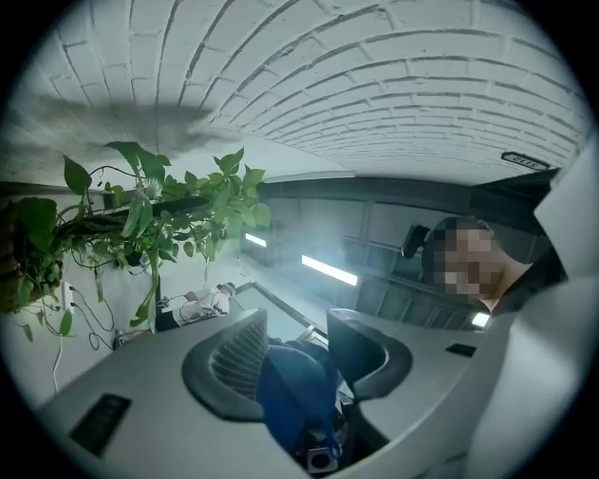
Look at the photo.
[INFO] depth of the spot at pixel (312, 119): 0.45 m
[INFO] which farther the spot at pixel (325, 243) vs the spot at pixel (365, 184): the spot at pixel (325, 243)
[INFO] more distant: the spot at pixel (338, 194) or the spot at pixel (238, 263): the spot at pixel (238, 263)
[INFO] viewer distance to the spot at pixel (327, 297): 3.20 m
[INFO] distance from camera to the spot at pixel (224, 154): 0.81 m
